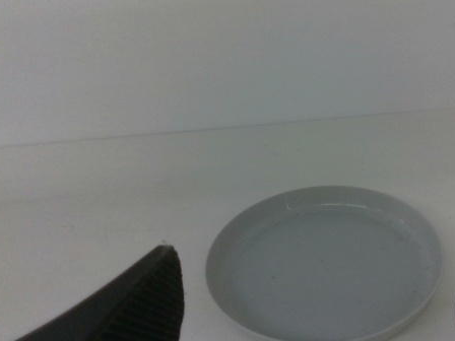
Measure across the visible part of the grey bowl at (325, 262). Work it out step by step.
Actual size ≈ 18.3 cm
Edge pixels: (206, 263), (443, 263)
Size in pixels = 443 − 206 = 237 px
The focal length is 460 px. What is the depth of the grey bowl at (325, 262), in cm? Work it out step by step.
Depth = focal length × actual size / size in pixels = 460 × 18.3 / 237 = 35.5 cm
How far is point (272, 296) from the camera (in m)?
0.346
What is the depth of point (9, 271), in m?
0.401
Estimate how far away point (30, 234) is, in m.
0.449
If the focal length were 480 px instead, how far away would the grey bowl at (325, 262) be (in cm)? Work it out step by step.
Depth = focal length × actual size / size in pixels = 480 × 18.3 / 237 = 37.1 cm
